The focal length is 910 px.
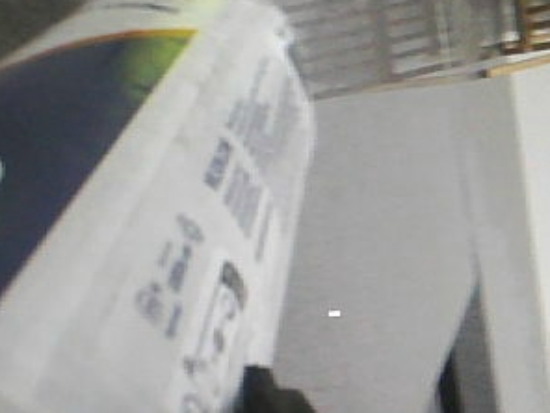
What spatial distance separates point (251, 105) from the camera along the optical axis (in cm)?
14.9

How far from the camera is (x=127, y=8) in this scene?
0.161 m

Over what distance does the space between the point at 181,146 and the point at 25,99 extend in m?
0.022

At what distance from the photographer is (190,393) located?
0.098 meters

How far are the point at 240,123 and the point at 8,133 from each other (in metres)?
0.040

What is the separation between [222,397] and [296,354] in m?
0.269

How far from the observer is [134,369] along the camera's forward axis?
91 mm

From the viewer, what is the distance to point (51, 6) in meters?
0.239

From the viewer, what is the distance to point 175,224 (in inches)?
4.33

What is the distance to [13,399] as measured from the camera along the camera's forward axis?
0.253 feet

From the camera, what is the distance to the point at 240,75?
0.499 feet

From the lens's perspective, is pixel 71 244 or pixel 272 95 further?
pixel 272 95

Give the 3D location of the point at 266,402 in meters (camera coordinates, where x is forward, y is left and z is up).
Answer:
(0.107, 0.001, -0.023)

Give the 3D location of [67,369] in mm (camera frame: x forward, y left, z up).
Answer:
(83, 19, -15)

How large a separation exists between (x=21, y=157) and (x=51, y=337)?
0.030 m

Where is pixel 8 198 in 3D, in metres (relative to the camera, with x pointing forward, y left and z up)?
(0.098, 0.029, 0.001)

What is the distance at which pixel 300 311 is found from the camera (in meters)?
0.380

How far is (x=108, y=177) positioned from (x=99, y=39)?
4.5cm

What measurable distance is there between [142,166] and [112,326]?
2.8 centimetres

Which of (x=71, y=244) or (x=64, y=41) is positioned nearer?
(x=71, y=244)
